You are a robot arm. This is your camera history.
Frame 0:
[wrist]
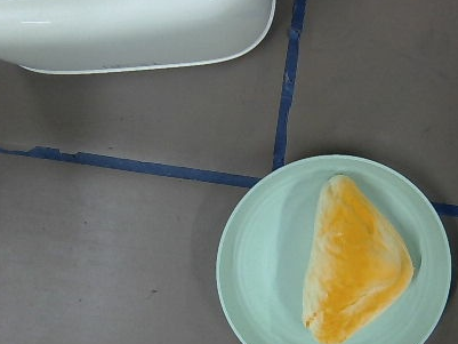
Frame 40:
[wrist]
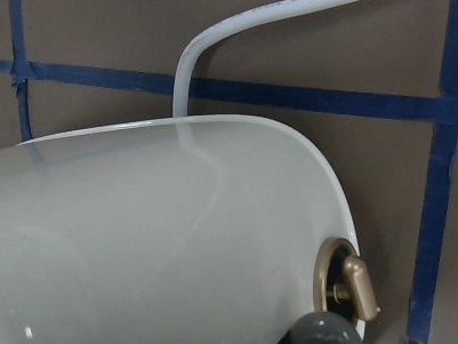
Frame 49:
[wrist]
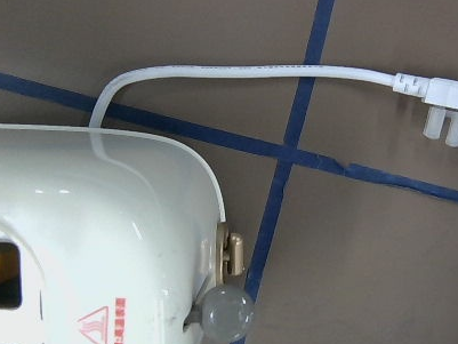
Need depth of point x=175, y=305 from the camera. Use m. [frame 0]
0.481 m

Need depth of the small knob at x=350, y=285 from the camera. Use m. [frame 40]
0.185 m

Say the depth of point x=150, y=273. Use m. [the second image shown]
0.136 m

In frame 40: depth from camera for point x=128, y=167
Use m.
0.161 m

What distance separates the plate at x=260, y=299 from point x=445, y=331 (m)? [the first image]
0.170 m

